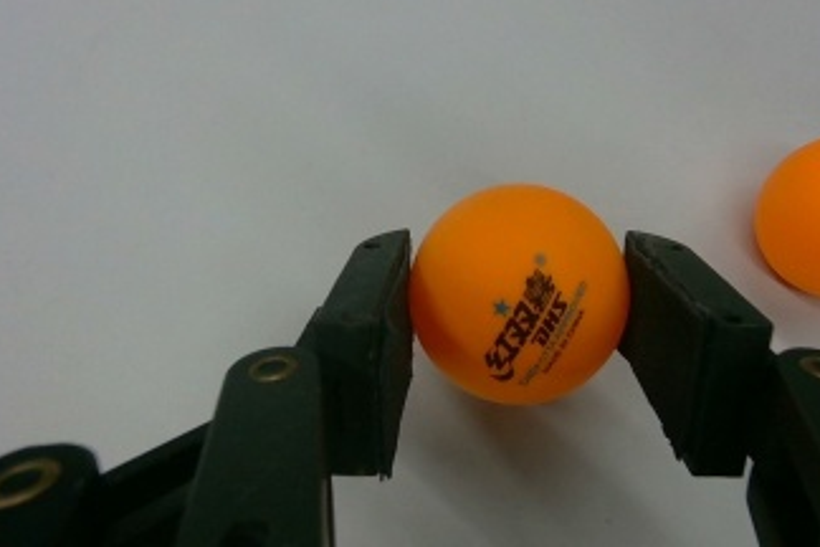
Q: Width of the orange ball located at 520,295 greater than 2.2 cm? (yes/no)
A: Yes.
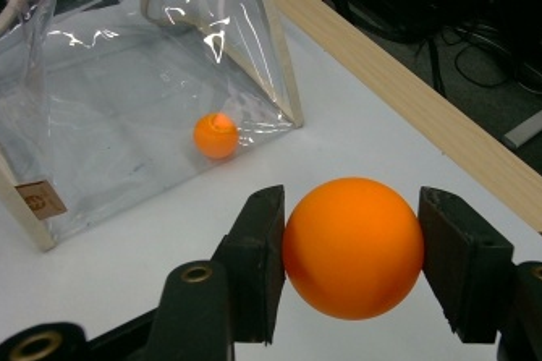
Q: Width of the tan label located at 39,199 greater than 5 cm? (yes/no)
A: No.
